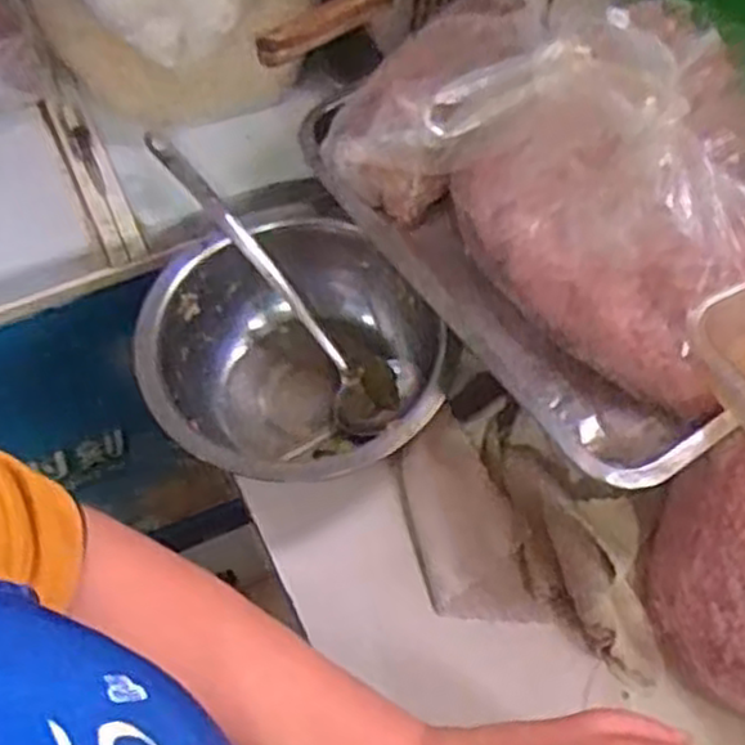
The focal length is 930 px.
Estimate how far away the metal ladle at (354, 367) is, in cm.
70.6
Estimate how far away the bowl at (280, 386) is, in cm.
68.5
